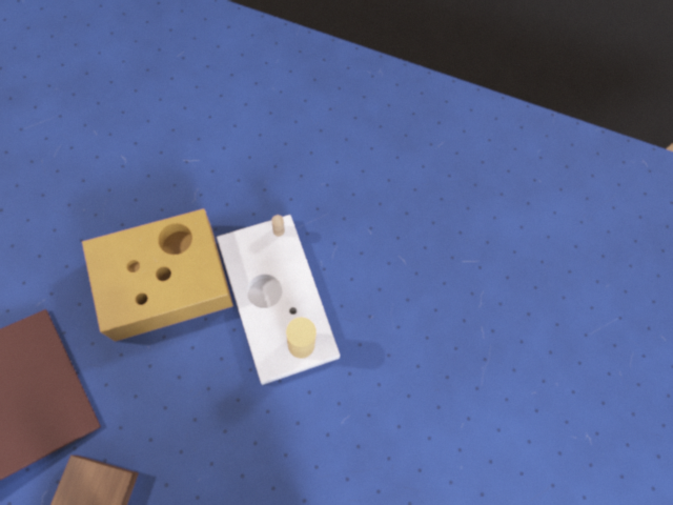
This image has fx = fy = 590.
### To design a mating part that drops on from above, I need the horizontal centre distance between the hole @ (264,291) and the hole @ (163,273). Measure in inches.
3.0

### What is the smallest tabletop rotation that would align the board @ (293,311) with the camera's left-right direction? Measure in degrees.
71

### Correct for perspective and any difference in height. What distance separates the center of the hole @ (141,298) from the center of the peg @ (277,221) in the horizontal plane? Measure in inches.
4.7

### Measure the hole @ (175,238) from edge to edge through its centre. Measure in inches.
1.0

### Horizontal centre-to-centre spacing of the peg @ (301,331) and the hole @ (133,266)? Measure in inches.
5.6

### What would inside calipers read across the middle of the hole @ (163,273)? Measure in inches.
0.5

